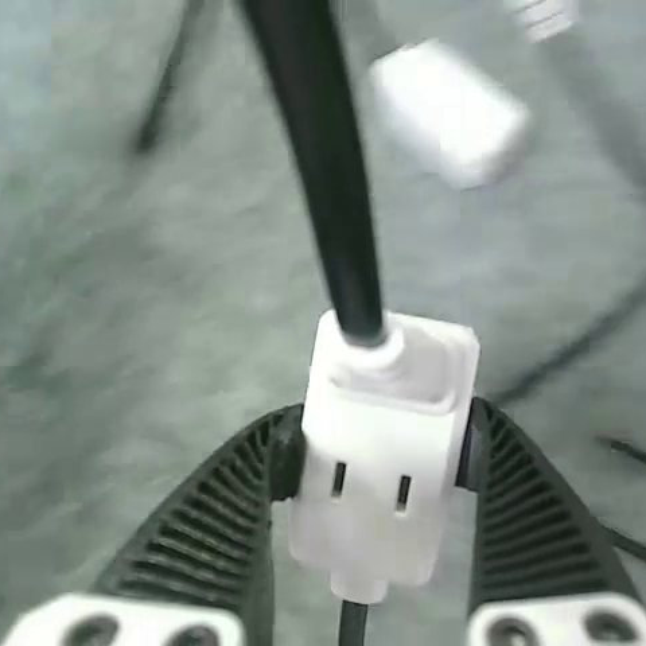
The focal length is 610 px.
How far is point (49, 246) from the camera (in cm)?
22.8
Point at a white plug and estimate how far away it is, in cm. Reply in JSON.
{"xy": [388, 407], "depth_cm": 11.7}
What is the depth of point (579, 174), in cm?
23.9
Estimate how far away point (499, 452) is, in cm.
11.2
